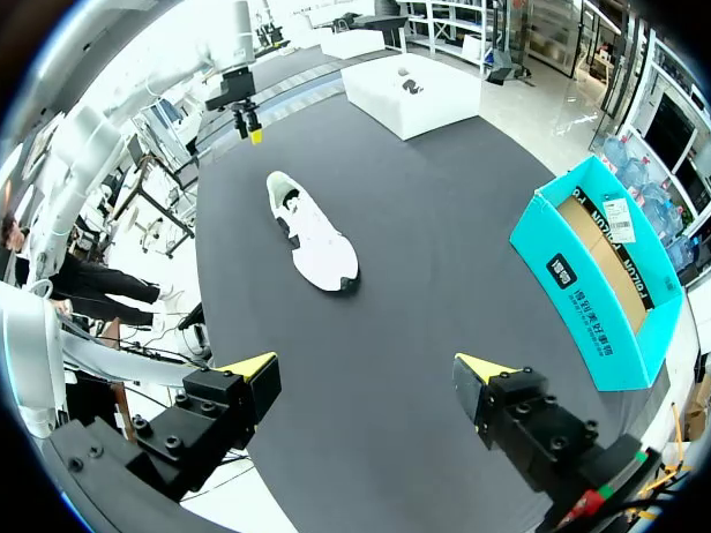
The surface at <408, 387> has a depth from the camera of 362mm.
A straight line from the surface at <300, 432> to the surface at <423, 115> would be 790mm long.
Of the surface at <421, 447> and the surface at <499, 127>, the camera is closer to the surface at <421, 447>.
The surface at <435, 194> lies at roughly 507mm from the camera.
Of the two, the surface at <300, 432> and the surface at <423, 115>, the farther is the surface at <423, 115>.
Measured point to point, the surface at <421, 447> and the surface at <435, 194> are 510mm apart.
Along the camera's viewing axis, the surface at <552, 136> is 1512mm out.
